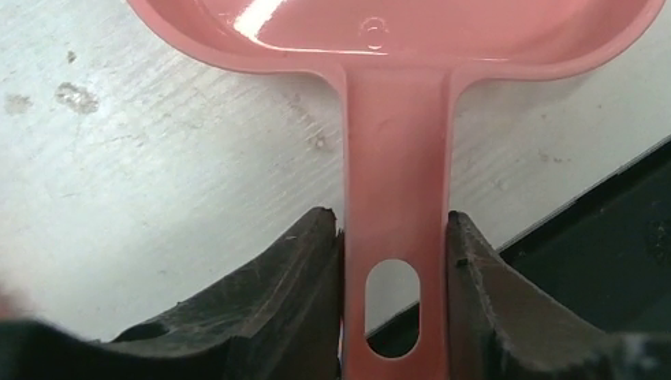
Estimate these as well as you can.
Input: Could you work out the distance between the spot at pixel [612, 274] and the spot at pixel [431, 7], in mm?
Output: 104
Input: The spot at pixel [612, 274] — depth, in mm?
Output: 185
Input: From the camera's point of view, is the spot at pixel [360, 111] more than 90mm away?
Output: yes
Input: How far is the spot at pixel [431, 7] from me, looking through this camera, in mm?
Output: 158
